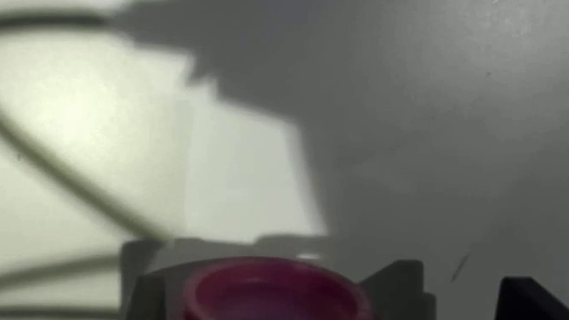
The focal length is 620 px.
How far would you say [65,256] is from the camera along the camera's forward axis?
181 millimetres

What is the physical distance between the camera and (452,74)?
187mm

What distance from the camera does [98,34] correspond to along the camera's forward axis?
0.576 feet

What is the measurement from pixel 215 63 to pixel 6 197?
0.241 ft

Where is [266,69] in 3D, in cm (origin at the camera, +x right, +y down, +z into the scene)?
(-0.6, -2.6, 18.2)

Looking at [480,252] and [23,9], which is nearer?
[23,9]

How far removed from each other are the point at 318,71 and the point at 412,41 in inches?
1.09

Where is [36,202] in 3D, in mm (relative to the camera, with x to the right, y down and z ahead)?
(-74, 13, 179)

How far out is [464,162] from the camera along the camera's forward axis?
19.1cm

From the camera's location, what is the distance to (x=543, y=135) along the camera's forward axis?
0.192 metres

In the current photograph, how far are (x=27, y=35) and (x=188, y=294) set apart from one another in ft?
0.283

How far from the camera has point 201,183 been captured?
183 mm

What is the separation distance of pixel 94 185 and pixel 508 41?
4.94 inches

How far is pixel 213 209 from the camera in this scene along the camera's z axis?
18.4cm

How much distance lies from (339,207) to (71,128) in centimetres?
8.2

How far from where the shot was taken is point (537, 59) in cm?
18.9

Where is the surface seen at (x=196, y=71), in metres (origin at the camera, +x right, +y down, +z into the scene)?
(-0.026, -0.025, 0.180)

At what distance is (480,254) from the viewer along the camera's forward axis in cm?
19.5

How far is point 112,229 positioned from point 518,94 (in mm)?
125
